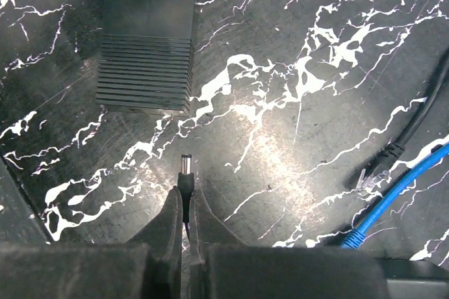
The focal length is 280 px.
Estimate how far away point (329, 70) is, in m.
0.212
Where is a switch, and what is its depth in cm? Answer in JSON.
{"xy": [145, 54], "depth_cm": 19.9}
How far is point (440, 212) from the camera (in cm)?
20.7
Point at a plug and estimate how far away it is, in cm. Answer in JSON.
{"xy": [186, 166], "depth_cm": 14.0}
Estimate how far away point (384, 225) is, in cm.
21.0
